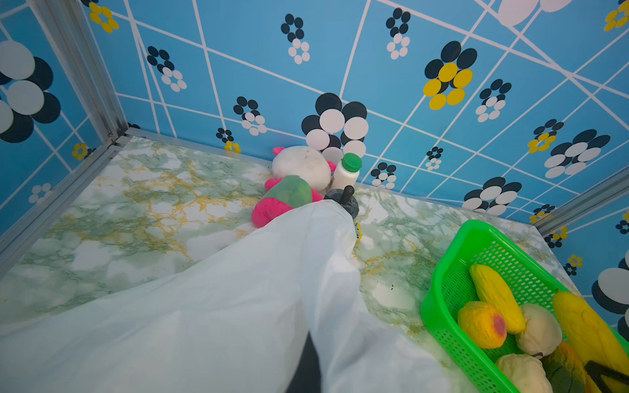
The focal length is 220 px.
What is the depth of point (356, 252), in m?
0.449
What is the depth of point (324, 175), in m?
0.463
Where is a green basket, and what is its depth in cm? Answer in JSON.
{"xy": [479, 244], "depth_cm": 48.0}
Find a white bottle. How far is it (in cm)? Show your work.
Position in the image: (346, 174)
Edges: (335, 169), (358, 176)
Size in pixels = sqrt((358 - 335)^2 + (176 - 169)^2) = 24 px
Physical size ≈ 4.8 cm
Distance = focal length * physical size / size in pixels = 220 * 4.8 / 24 = 44.0 cm
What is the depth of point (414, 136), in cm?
51.2
